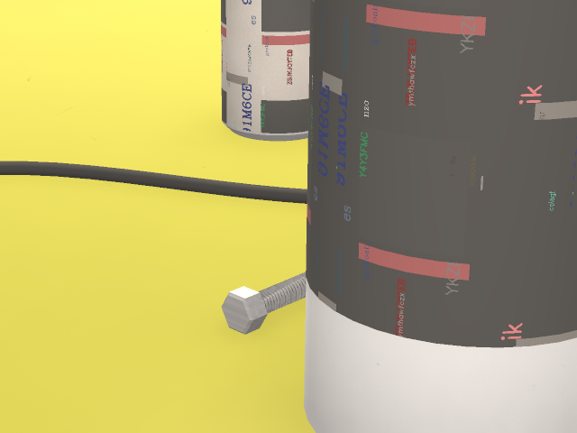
The bolt at (x=257, y=305) is how far from the spot at pixel (x=423, y=300)? I need it in cm. Number only.
=> 10.4
Tell me the distance between the camera and the bolt at (x=257, y=305). I need it in cm. Number only.
=> 40.2
Tell me how far into the scene the spot at pixel (x=562, y=130) sits, measured from the camera. I need it in cm. Number only.
=> 29.1
What is the distance between the camera and the spot at pixel (x=295, y=315)? I need it in cm. Number only.
=> 41.8
Is the spot at pixel (x=183, y=238) less than 31 cm out from the lens? Write 1 for yes and 0 for no.
=> 0
What's the camera depth reading for the spot at pixel (x=166, y=261)? I need it in cm. Number only.
=> 46.0
Say the depth of the spot at pixel (x=423, y=300). I need it in cm. Number only.
=> 30.7
distance from the spot at pixel (x=295, y=315) to the spot at pixel (x=166, y=261)? I need it in cm. Number only.
=> 6.4
